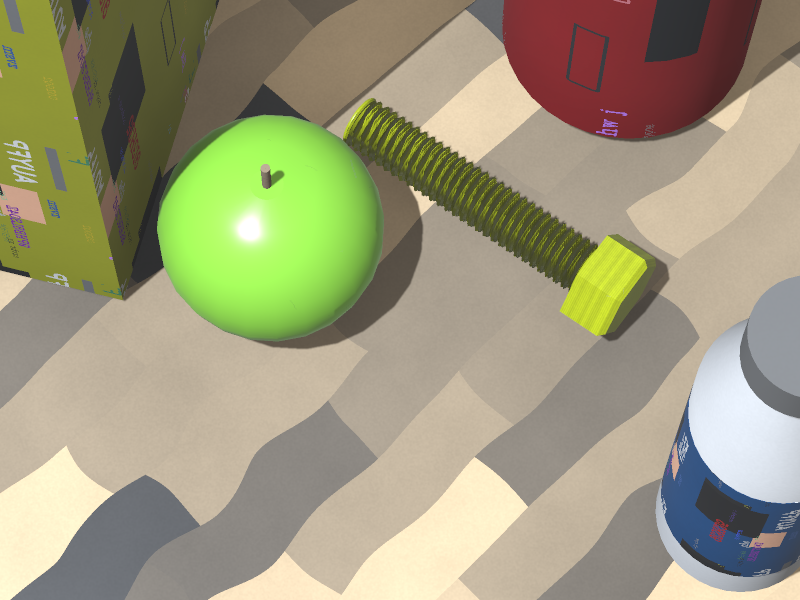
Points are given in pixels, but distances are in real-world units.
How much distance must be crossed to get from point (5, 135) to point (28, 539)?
0.402ft

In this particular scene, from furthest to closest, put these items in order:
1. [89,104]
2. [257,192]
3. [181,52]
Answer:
[181,52] > [257,192] > [89,104]

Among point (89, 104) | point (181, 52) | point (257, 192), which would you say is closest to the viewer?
point (89, 104)

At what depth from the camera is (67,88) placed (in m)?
0.60

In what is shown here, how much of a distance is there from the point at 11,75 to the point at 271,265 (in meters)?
0.10

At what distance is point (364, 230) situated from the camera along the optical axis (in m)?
0.68

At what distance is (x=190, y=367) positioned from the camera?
0.71m

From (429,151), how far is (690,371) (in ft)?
0.31

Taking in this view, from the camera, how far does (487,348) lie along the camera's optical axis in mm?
715

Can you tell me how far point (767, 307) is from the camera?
22.72 inches

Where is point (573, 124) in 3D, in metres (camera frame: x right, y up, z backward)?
(0.050, 0.050, -0.734)

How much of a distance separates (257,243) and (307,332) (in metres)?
0.04

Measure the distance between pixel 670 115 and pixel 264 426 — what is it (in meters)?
0.14

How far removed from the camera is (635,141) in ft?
2.43

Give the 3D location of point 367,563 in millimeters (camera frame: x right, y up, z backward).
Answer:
(-9, -71, -692)

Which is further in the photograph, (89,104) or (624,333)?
(624,333)

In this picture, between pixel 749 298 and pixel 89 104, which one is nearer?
pixel 89 104

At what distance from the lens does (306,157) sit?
677 millimetres

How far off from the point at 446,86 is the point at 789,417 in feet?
0.65

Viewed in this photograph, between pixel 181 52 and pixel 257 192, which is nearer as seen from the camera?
pixel 257 192

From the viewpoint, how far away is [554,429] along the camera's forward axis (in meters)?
0.71

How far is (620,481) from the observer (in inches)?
27.60

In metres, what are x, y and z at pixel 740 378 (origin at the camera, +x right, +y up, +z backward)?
(0.079, -0.018, -0.591)
